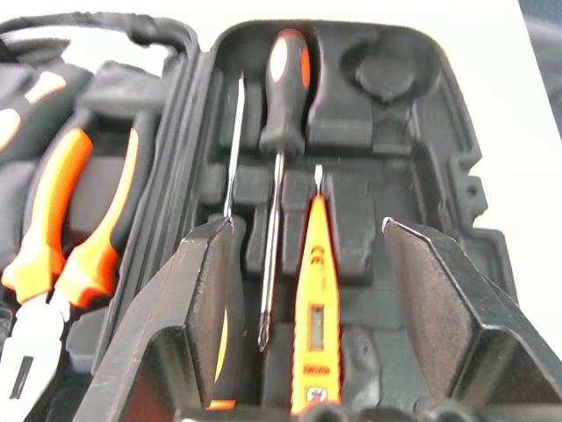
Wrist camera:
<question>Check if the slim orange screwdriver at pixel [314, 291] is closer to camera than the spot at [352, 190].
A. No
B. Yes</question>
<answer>B.</answer>
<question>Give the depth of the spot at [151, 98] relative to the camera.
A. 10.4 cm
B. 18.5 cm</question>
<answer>B.</answer>
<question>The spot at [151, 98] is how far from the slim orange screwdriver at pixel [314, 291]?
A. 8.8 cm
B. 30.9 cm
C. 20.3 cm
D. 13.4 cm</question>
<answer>D.</answer>
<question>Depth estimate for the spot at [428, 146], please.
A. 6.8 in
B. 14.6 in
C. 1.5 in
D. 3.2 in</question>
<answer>A.</answer>
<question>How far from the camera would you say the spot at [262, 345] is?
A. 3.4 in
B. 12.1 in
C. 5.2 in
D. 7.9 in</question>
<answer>C.</answer>
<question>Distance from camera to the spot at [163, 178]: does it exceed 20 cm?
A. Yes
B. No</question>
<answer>B.</answer>
